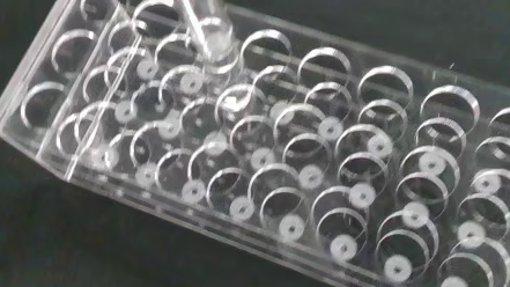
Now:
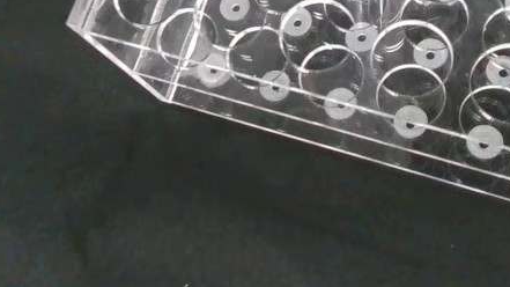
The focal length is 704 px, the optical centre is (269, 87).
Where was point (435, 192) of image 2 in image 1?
[252, 261]
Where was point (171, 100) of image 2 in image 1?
[69, 178]
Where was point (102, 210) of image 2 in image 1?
[5, 258]
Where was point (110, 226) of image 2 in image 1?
[10, 271]
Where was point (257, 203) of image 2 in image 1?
[123, 261]
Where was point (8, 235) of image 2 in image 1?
out of view
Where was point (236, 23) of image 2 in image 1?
[126, 123]
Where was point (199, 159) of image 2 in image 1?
[84, 224]
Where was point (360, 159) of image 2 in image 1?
[202, 233]
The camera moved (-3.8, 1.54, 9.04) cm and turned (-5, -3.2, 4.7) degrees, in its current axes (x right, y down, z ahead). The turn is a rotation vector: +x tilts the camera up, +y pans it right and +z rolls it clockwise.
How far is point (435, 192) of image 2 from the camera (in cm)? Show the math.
Same point in image 1: (252, 261)
Lens distortion: small
Without the rotation = (252, 261) rotated by (5, 3.2, -4.7) degrees = (303, 196)
Shift in x = 303 - 435 = -132 px
Pixels from centre = 303 - 269 = 34 px
Depth = (focal length · move right - pixels from centre · move ahead) / shift = (704 · (-3.8) - 34 · 9.04) / (-132) = (-2675.2 - 307.36) / (-132) = -2982.56 / (-132) = 22.6 cm
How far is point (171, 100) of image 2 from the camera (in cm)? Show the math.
Same point in image 1: (69, 178)
Lens distortion: small
Without the rotation = (69, 178) rotated by (5, 3.2, -4.7) degrees = (118, 129)
Shift in x = 118 - 171 = -53 px
Pixels from centre = 118 - 269 = -151 px
Depth = (focal length · move right - pixels from centre · move ahead) / shift = (704 · (-3.8) - (-151) · 9.04) / (-53) = (-2675.2 - (-1365.04)) / (-53) = -1310.16 / (-53) = 24.7 cm
